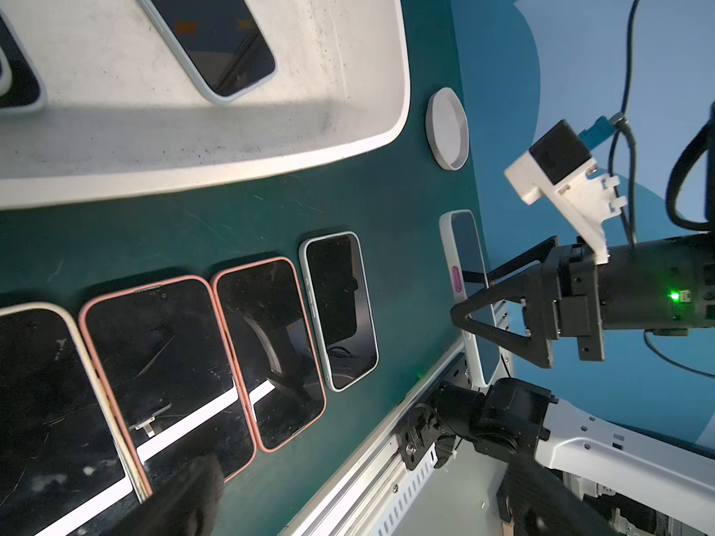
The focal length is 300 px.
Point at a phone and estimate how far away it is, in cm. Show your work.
Position in the image: (330, 255)
Endpoints: (326, 235), (354, 383)
Apparent size = sqrt((354 - 326)^2 + (383 - 235)^2) = 151 px
True size ≈ 15.2 cm
Distance = focal length * true size / apparent size = 300 * 15.2 / 151 = 30.2 cm
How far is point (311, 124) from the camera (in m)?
0.287
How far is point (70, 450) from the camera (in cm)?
16.9
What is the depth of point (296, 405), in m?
0.277
